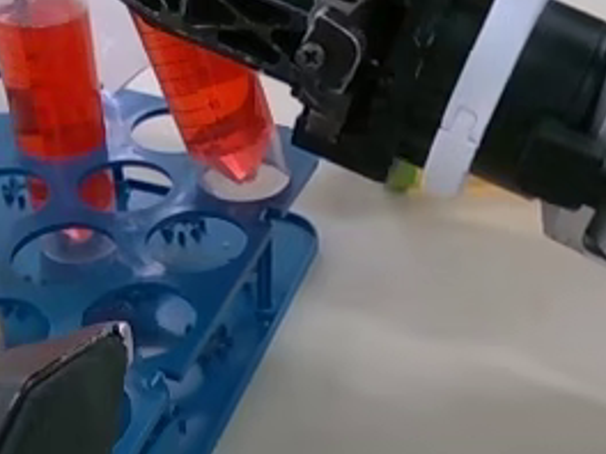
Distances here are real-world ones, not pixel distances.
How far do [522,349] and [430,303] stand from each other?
36 millimetres

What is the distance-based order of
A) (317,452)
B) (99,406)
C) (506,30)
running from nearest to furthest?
(99,406) → (506,30) → (317,452)

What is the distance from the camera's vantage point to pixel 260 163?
0.933 ft

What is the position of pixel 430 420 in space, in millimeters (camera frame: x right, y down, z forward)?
(38, 57, 265)

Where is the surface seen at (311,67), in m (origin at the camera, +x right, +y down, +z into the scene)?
(0.002, -0.036, 0.211)

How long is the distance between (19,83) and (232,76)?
2.90 inches

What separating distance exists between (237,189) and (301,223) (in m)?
0.059

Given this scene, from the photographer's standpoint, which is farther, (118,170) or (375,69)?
(118,170)

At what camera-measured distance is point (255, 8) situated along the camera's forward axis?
22.6cm

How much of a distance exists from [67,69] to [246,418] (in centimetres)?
12.1

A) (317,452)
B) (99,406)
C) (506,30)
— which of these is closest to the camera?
(99,406)

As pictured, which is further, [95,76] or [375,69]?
[95,76]

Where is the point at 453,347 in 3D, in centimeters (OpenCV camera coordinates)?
(4.9, 3.9, 29.1)

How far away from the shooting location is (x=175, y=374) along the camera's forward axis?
0.222m

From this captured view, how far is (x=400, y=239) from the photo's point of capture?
0.338 meters

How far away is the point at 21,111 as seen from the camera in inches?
11.78

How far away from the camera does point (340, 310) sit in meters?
0.308

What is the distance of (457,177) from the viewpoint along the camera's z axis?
21.7 centimetres

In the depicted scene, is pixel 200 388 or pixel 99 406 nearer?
pixel 99 406

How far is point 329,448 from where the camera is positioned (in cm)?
25.9

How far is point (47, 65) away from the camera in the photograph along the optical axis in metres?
0.289

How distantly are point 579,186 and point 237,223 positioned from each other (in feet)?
0.342

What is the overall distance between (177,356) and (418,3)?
0.101 meters
